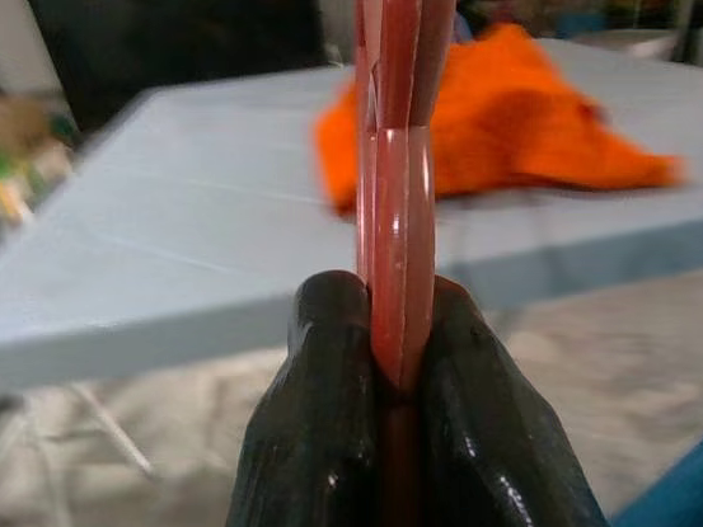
(1) I need to know which of the spot at pixel (463, 352) and the spot at pixel (136, 255) is farther from the camera. Tell me briefly.
Solution: The spot at pixel (136, 255) sits farther back.
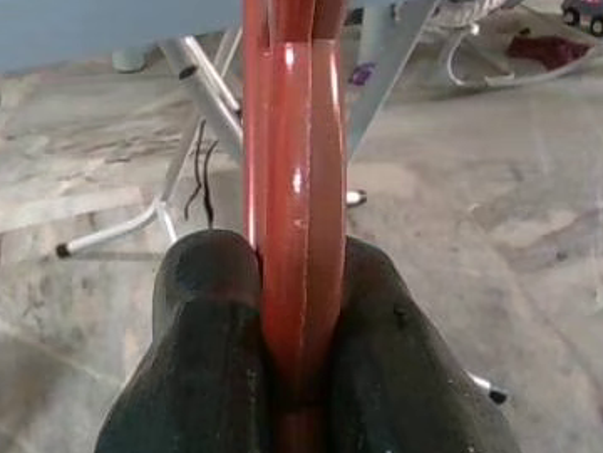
(2) I need to know which of the spot at pixel (362, 264) and the spot at pixel (108, 371) is farther from the camera. Tell me briefly.
Solution: The spot at pixel (108, 371) sits farther back.
